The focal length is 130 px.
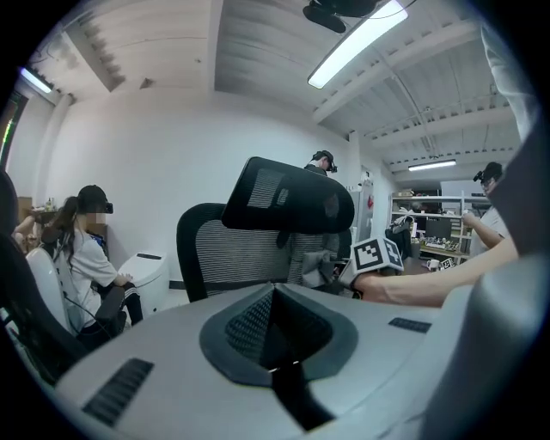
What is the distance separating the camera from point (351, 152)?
2.907 meters

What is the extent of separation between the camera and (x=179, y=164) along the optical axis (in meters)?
1.666

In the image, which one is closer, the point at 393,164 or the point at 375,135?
the point at 375,135

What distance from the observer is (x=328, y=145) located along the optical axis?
270.7cm

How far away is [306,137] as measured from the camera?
2455 mm

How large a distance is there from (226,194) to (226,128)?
1.155 meters

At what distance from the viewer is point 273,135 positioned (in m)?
2.185

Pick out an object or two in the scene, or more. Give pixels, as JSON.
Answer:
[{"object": "cloth", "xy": [317, 265]}, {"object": "chair", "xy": [241, 253]}]

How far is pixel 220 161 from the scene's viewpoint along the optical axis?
6.260 feet

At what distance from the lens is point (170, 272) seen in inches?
71.82

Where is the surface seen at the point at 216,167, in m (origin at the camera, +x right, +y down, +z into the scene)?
(-0.956, -0.844, 1.899)

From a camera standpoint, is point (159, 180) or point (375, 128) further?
point (375, 128)

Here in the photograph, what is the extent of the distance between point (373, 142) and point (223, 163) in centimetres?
407.2

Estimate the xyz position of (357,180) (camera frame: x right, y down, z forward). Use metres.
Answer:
(2.019, -0.990, 2.875)

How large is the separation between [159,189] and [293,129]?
105.24 inches

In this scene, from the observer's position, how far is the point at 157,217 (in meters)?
1.657

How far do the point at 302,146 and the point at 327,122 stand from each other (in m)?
1.159

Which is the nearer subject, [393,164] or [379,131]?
[379,131]
